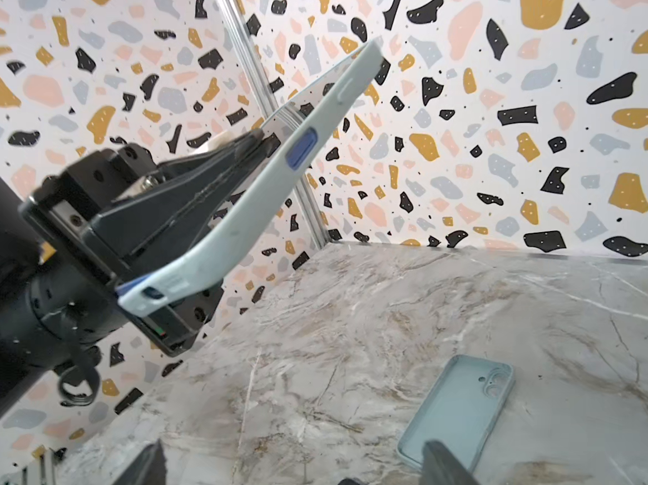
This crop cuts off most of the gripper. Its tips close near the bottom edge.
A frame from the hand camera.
What is the separation between the fingertips and the phone case seen at [459, 411] in cm? Answer in a sentence. Right now, the phone case seen at [459, 411] is 37.3 cm from the gripper tips.
